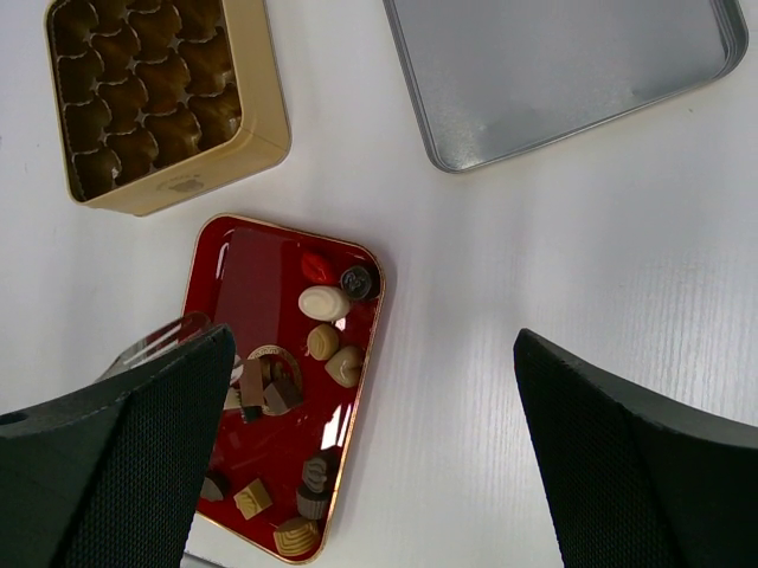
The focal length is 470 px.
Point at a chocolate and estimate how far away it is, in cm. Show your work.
Position in the image: (322, 303)
Endpoints: (298, 300), (350, 306)
Size in the image = sqrt((350 - 298)^2 + (306 - 300)^2) = 52 px
Physical size ≈ 4.0 cm
Distance = focal length * physical size / size in the image = 470 * 4.0 / 52 = 36.2 cm
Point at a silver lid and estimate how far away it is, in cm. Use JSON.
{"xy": [557, 60], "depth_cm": 29.1}
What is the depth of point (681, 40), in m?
0.267
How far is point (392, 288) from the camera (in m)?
0.331
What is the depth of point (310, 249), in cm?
35.1
